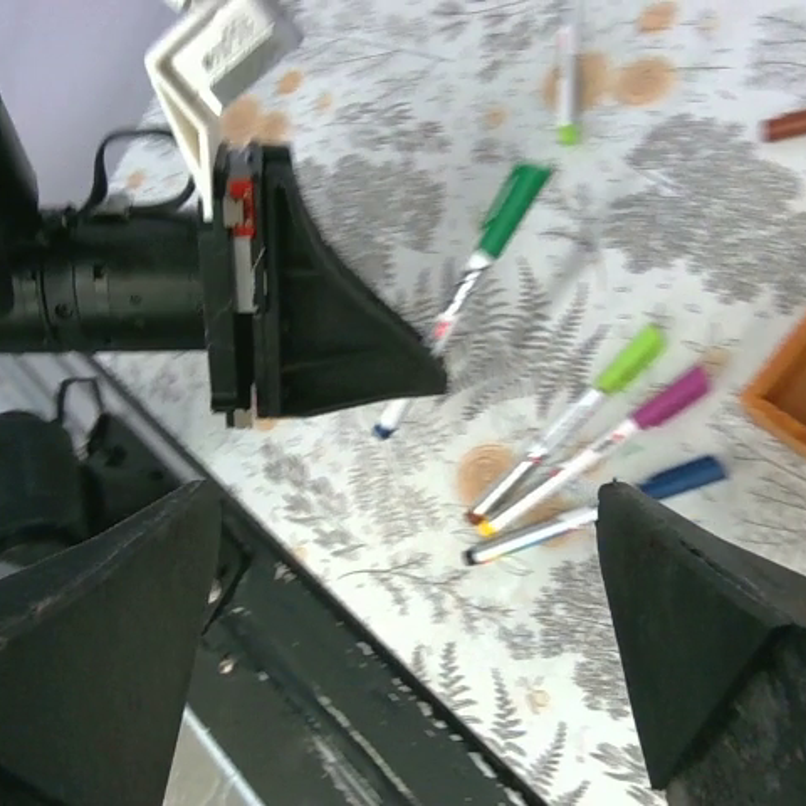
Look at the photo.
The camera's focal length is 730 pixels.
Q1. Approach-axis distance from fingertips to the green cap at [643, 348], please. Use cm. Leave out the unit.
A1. 18

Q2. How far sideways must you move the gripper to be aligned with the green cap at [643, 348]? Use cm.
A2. right by 12

